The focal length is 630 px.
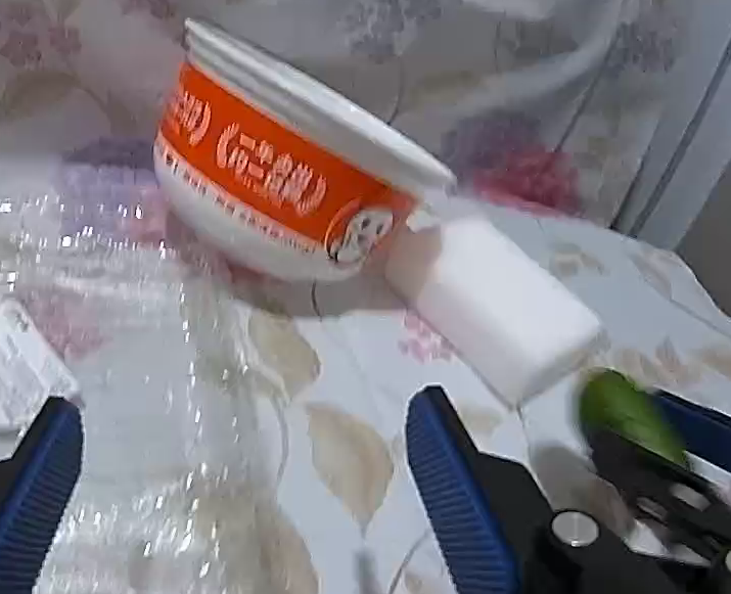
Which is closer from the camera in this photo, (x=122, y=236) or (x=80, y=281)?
(x=80, y=281)

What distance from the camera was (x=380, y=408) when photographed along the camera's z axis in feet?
0.88

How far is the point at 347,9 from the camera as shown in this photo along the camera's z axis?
12.79 inches

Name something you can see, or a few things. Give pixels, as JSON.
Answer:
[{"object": "clear crumpled plastic bottle", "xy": [133, 464]}]

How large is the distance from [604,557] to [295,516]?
156mm

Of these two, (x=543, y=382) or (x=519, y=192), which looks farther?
(x=519, y=192)

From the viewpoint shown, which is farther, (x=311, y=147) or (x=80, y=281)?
(x=80, y=281)

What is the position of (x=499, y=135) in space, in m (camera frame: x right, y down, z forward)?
(0.097, -0.111, 0.430)

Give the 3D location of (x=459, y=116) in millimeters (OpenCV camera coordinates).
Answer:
(66, -119, 409)

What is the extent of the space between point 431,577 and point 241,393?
10.5 cm

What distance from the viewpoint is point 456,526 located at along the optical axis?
0.311 feet

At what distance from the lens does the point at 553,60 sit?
1.294 feet

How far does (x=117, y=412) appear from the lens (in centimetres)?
22.1

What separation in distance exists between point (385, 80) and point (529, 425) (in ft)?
0.72

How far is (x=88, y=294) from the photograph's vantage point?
10.39 inches

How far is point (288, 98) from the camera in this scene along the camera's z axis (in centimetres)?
22.2

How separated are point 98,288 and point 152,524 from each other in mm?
122

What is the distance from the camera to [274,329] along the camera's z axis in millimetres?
282
